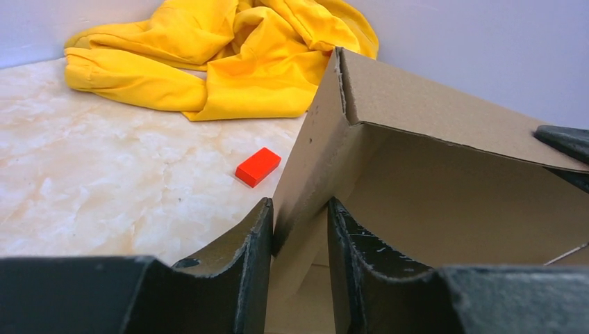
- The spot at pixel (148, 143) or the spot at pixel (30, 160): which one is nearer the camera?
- the spot at pixel (30, 160)
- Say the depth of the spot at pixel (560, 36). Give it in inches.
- approximately 20.4 in
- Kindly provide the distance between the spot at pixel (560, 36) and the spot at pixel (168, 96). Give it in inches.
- approximately 25.5 in
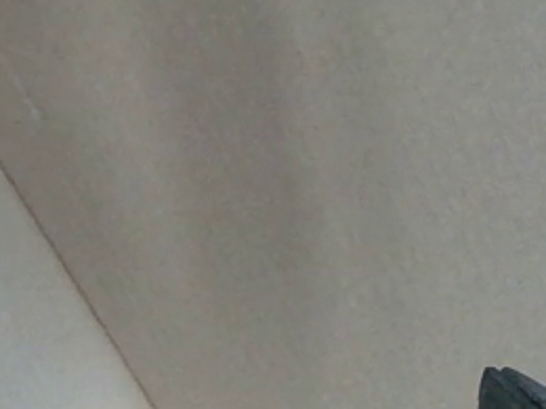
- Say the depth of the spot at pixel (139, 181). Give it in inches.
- approximately 8.3 in
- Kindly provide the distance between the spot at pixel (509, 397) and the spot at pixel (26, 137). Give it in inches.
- approximately 5.3 in
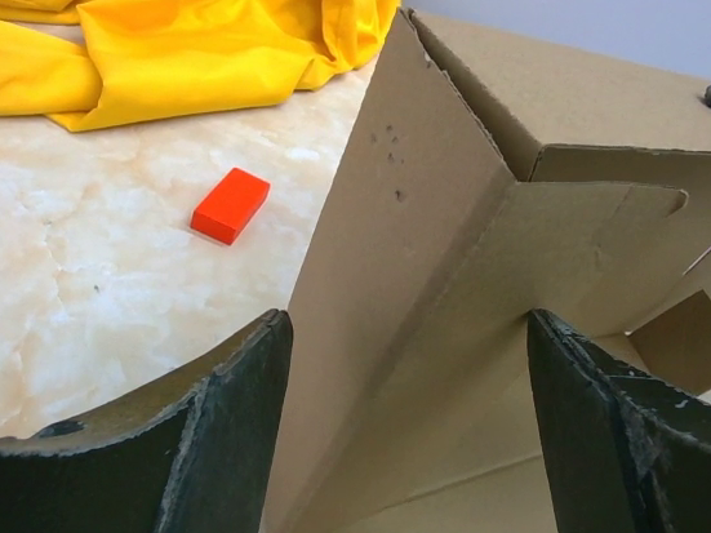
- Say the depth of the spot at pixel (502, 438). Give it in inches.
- approximately 10.8 in
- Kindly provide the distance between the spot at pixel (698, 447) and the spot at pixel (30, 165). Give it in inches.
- approximately 13.0 in
